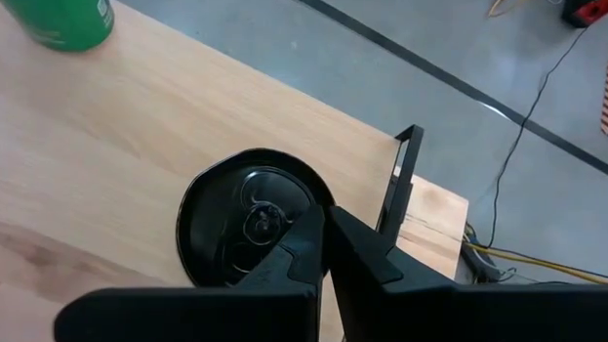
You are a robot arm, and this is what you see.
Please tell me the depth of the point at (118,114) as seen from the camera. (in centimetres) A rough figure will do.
26
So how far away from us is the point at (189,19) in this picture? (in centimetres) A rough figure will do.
140
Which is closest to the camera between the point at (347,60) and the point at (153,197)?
point at (153,197)
